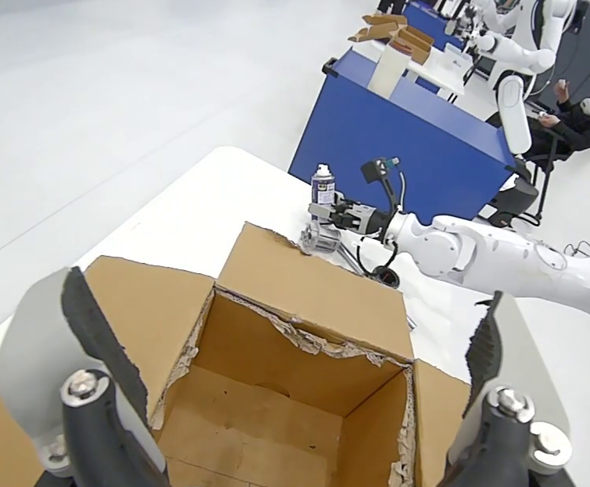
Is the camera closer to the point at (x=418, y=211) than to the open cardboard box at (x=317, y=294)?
No.

